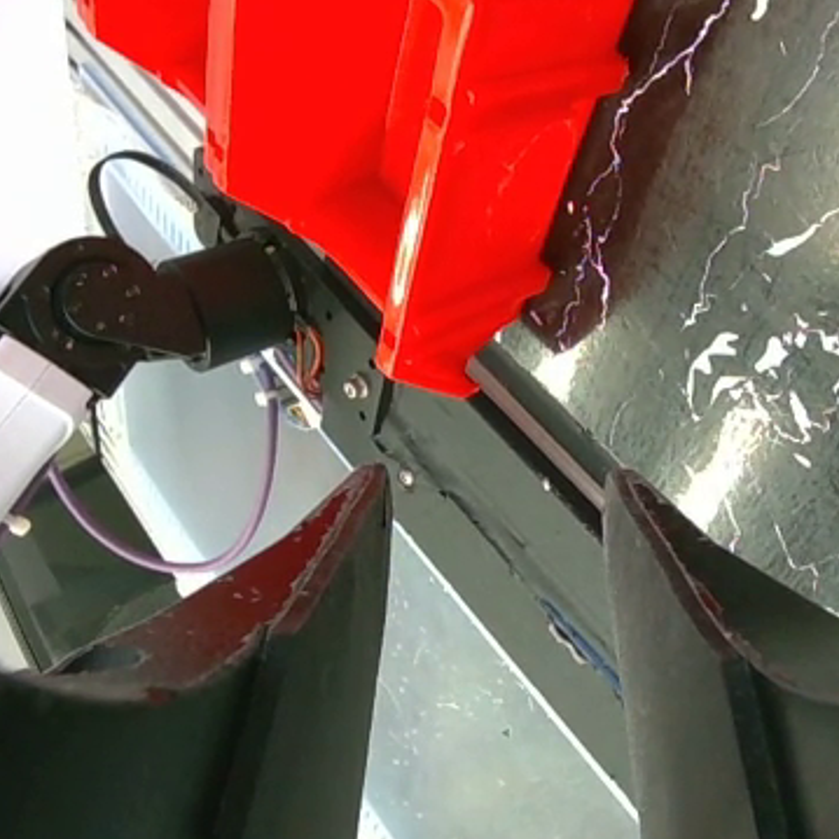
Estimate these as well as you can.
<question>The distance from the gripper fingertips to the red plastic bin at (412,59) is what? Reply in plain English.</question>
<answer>The red plastic bin at (412,59) lies roughly 0.263 metres from the fingertips.</answer>
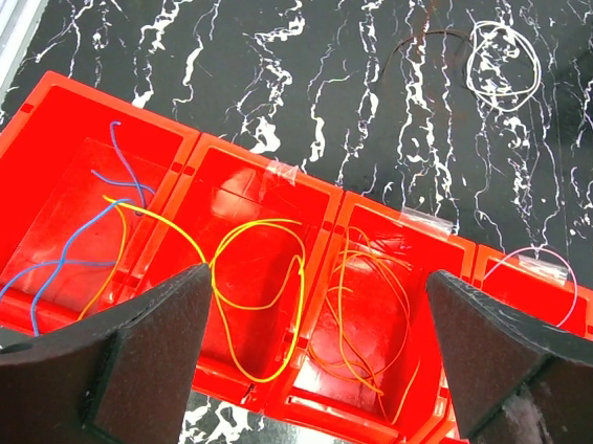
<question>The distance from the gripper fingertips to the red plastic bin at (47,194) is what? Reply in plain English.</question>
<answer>The red plastic bin at (47,194) lies roughly 0.309 metres from the fingertips.</answer>
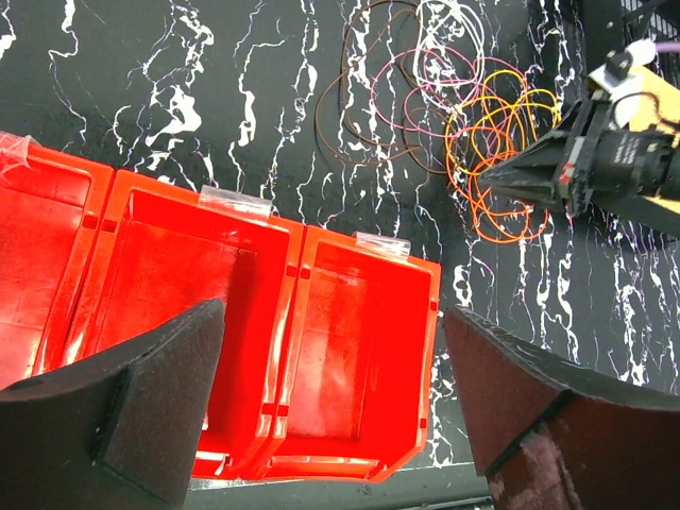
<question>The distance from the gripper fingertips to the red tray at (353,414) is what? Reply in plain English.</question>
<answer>The red tray at (353,414) lies roughly 0.245 metres from the fingertips.</answer>
